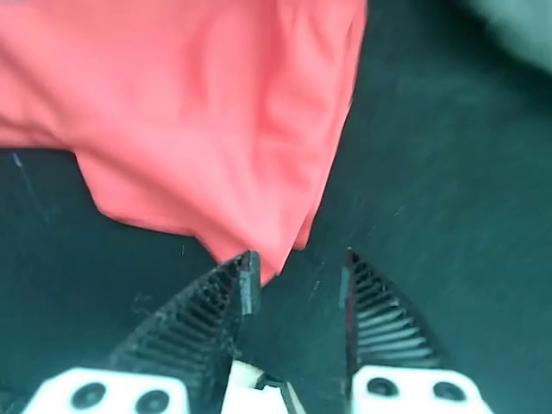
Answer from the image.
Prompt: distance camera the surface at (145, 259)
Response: around 0.238 metres

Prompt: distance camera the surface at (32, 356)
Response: around 0.250 metres

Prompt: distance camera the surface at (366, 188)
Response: around 0.228 metres

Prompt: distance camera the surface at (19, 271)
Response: around 0.237 metres

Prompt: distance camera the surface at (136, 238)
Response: around 0.235 metres

